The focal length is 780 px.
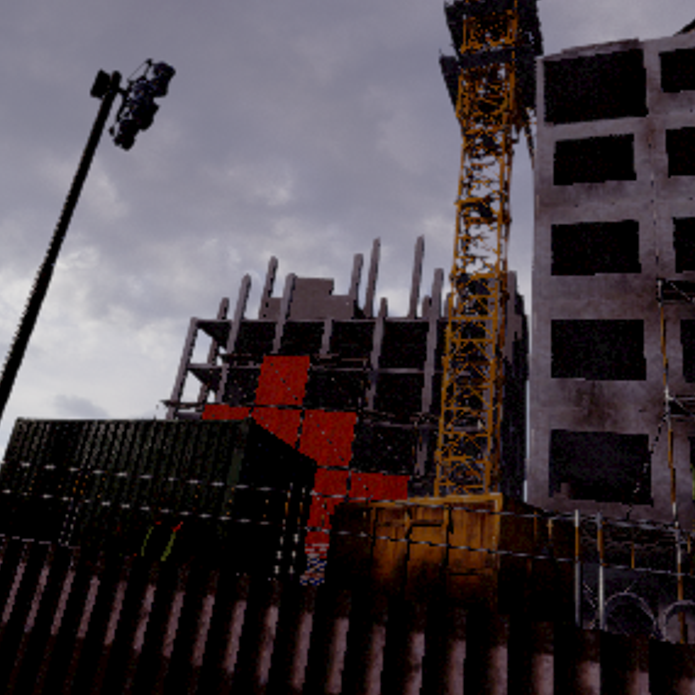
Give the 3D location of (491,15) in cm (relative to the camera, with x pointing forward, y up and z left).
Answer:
(5129, 2224, -950)

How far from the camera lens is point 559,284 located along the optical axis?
29347 millimetres

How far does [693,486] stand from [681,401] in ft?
8.45

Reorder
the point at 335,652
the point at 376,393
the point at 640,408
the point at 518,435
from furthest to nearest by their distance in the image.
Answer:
the point at 518,435 → the point at 376,393 → the point at 640,408 → the point at 335,652

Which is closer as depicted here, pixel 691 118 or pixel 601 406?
pixel 601 406

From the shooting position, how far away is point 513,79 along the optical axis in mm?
47415

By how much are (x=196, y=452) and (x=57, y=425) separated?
149 inches

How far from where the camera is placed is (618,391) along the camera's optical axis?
27222 mm

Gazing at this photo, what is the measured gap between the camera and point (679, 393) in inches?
1049

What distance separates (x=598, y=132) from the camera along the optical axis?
31454 mm

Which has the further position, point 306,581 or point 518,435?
point 518,435

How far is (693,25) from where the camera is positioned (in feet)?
120

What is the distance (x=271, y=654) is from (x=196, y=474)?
3.68 metres

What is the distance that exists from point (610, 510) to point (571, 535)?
14130 mm

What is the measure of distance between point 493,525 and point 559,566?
3.91 ft

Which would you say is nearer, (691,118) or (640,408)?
(640,408)

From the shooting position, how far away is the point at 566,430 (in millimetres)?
27195

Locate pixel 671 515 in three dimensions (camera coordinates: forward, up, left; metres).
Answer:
(25.32, -4.78, -9.38)

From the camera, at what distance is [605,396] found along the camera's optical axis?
27276 mm

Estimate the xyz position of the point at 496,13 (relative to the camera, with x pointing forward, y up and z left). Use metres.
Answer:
(51.06, 22.29, -9.77)

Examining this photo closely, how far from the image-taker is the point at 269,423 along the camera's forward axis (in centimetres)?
5591

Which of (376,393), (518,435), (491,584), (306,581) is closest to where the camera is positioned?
(491,584)

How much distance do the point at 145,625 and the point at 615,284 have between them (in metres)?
22.0
